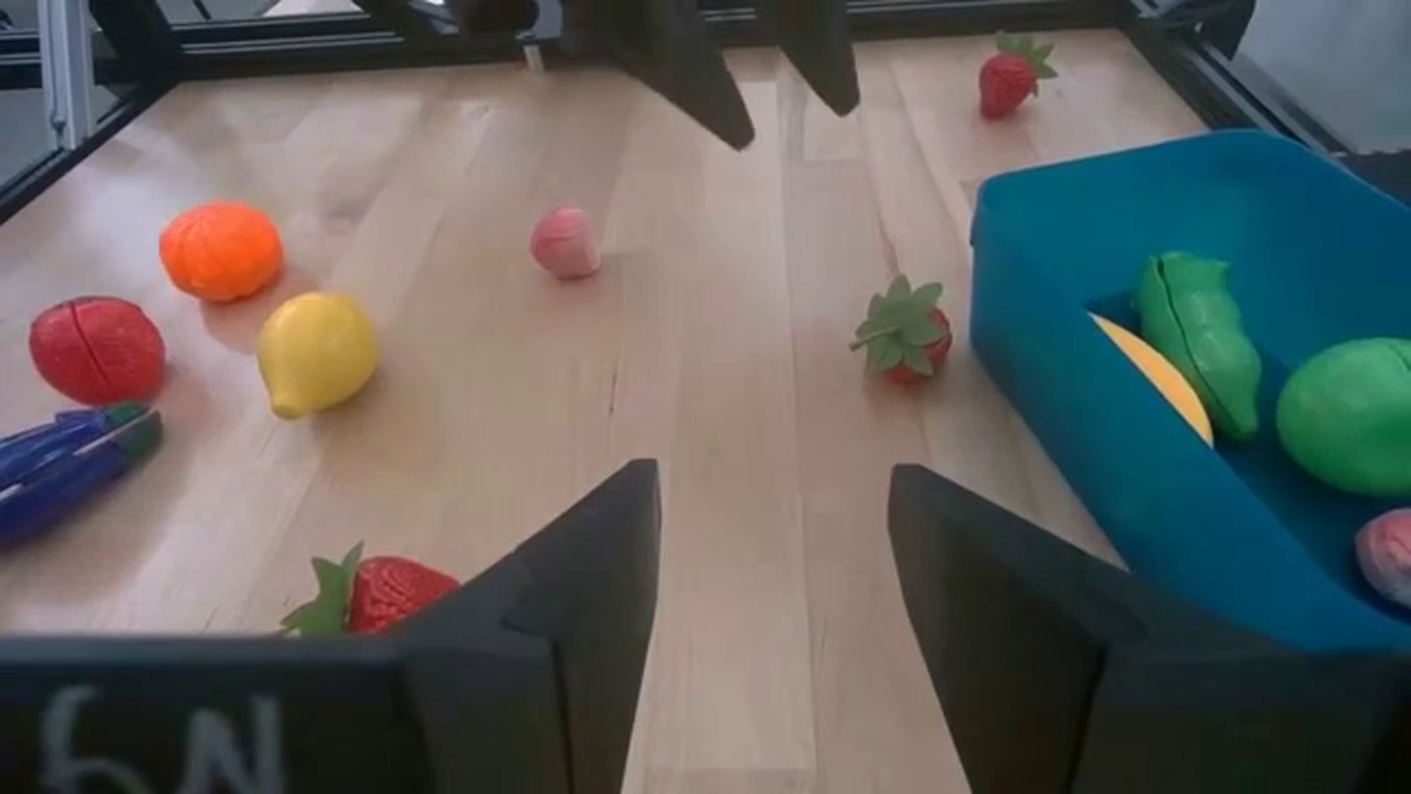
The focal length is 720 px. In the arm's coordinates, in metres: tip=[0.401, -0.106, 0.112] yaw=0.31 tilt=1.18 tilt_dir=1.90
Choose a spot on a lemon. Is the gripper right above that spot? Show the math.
Lemon: at (316, 351)
Where the gripper would land: (766, 793)
Gap right in the image ≈ -0.168 m
Gap up in the image ≈ 0.148 m
Image right, in the arm's axes = (cos(yaw), sin(yaw)) = (cos(0.31), sin(0.31)) = (0.952, 0.305)
Image up, in the arm's axes = (-sin(yaw), cos(yaw)) = (-0.305, 0.952)
Move = gap right × image right + gap up × image up = -0.168 × (0.952, 0.305) + 0.148 × (-0.305, 0.952) = (-0.205, 0.090) m
New position = tip + move = (0.401, -0.106) + (-0.205, 0.090) = (0.196, -0.016) m
Length of the move = √((-0.205)² + 0.090²) = 0.224 m
Lined up (within 0.02 m)? 0.224 ≥ 0.02, so no
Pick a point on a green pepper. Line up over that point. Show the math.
Green pepper: at (1193, 327)
Where the gripper would land: (766, 793)
Gap right in the image ≈ 0.162 m
Gap up in the image ≈ 0.140 m
Image right, in the arm's axes = (cos(yaw), sin(yaw)) = (cos(0.31), sin(0.31)) = (0.952, 0.305)
Image up, in the arm's axes = (-sin(yaw), cos(yaw)) = (-0.305, 0.952)
Move = gap right × image right + gap up × image up = 0.162 × (0.952, 0.305) + 0.140 × (-0.305, 0.952) = (0.112, 0.183) m
New position = tip + move = (0.401, -0.106) + (0.112, 0.183) = (0.513, 0.077) m
Length of the move = √(0.112² + 0.183²) = 0.215 m
Lined up before the move (within 0.02 m)? 0.215 ≥ 0.02, so no
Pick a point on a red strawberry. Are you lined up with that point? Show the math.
Red strawberry: at (1010, 73)
Where the gripper would land: (766, 793)
Gap right in the image ≈ 0.162 m
Gap up in the image ≈ 0.363 m
Image right, in the arm's axes = (cos(yaw), sin(yaw)) = (cos(0.31), sin(0.31)) = (0.952, 0.305)
Image up, in the arm's axes = (-sin(yaw), cos(yaw)) = (-0.305, 0.952)
Move = gap right × image right + gap up × image up = 0.162 × (0.952, 0.305) + 0.363 × (-0.305, 0.952) = (0.044, 0.395) m
New position = tip + move = (0.401, -0.106) + (0.044, 0.395) = (0.445, 0.289) m
Length of the move = √(0.044² + 0.395²) = 0.397 m
Lined up (within 0.02 m)? 0.397 ≥ 0.02, so no
